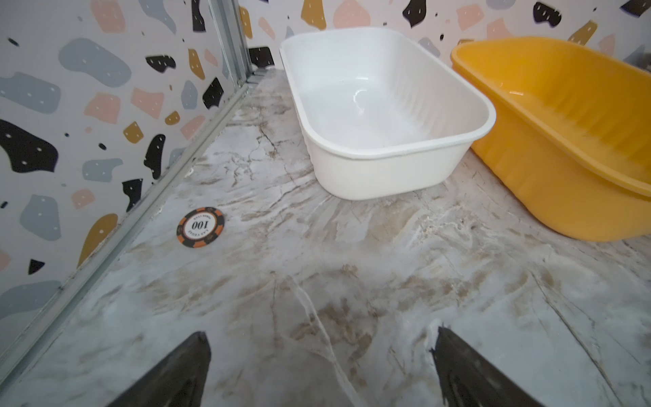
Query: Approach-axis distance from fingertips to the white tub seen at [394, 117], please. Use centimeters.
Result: 25.1 cm ahead.
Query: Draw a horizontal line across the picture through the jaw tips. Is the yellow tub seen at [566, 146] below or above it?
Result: In the picture, the yellow tub seen at [566, 146] is above the jaw tips.
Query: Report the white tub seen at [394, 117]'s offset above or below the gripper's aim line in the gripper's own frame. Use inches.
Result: It's 2.2 in up in the gripper's frame.
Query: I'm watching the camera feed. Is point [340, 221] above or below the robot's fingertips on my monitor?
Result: Point [340, 221] appears above the robot's fingertips in the 2D image.
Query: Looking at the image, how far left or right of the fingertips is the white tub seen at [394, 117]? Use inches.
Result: Roughly 3.7 in right.
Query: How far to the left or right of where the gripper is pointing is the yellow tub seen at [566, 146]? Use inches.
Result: Roughly 6.7 in right.
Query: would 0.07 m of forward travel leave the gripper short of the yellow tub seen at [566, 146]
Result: Yes.
